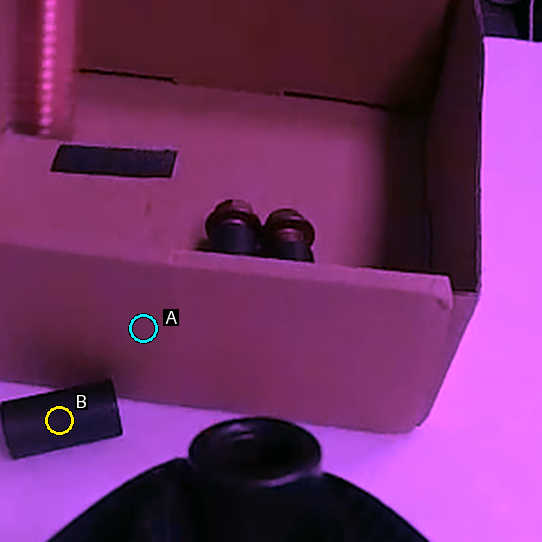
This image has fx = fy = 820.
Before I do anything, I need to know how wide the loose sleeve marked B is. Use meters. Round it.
around 0.02m

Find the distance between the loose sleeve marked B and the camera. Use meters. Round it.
around 0.24m

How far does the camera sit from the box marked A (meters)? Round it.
around 0.24m

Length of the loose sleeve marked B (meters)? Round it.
around 0.03m

